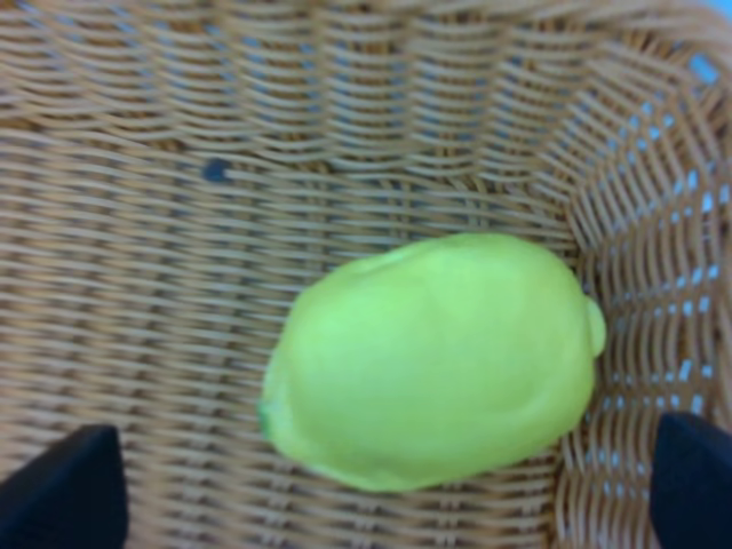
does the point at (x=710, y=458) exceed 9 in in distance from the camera No.
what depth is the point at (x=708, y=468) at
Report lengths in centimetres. Approximately 10.2 cm.
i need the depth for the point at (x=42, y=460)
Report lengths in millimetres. 101 mm from the camera.
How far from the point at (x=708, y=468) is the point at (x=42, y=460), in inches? About 3.8 in.
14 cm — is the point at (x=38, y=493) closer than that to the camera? Yes.
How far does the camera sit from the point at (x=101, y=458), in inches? Estimated at 4.3 in.
